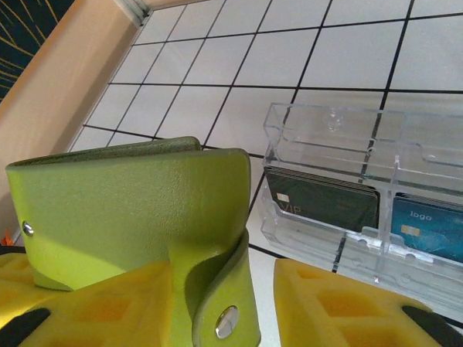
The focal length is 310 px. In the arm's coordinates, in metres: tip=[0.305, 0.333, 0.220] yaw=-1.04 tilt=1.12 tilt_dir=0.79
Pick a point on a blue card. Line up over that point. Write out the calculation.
Blue card: at (429, 226)
Where the gripper would land: (222, 277)
Gap right in the image ≈ 0.078 m
Gap up in the image ≈ 0.053 m
Image right, in the arm's axes = (cos(yaw), sin(yaw)) = (cos(-1.04), sin(-1.04)) = (0.506, -0.862)
Image up, in the arm's axes = (-sin(yaw), cos(yaw)) = (0.862, 0.506)
Move = gap right · image right + gap up · image up = 0.078 · (0.506, -0.862) + 0.053 · (0.862, 0.506) = (0.085, -0.040) m
Goal = tip + move = (0.305, 0.333) + (0.085, -0.040) = (0.390, 0.293) m
Distance to move = √(0.085² + (-0.040)²) = 0.094 m
Lined up already (within 0.02 m)? 0.094 ≥ 0.02, so no
